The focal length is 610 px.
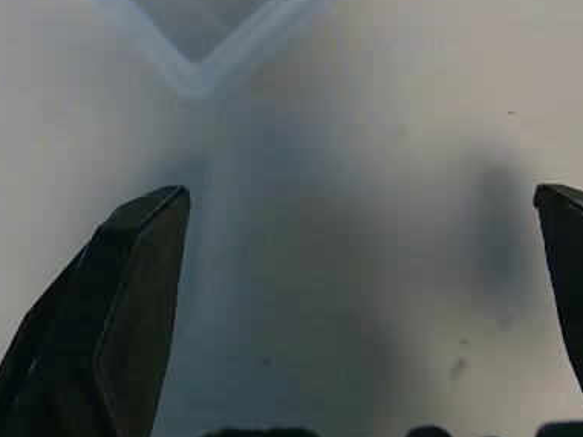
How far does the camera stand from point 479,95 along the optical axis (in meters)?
0.138

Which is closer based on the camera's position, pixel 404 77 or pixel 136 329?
pixel 136 329

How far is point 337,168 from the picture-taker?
0.449 ft

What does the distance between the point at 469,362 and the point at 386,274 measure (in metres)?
0.024

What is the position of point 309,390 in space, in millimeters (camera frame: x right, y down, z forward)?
(4, 35, 126)

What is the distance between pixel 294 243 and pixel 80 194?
0.051 m

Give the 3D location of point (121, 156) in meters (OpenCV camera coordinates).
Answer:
(-0.039, -0.015, 0.142)

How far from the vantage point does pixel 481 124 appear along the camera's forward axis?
0.136 meters

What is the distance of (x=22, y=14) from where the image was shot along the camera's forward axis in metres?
0.154

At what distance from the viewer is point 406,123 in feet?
0.453

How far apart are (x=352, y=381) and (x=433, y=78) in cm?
7.1

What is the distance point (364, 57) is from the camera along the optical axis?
0.470 ft

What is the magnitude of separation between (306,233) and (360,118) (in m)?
0.030

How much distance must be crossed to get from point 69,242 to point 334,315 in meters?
0.061

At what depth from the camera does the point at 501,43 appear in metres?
0.141

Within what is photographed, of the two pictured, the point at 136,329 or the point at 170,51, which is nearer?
the point at 136,329

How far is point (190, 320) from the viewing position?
0.132 m

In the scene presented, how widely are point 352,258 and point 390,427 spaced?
1.37 inches

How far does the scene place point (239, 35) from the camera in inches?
5.77

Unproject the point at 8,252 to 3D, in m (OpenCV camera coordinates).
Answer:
(-0.063, 0.008, 0.138)
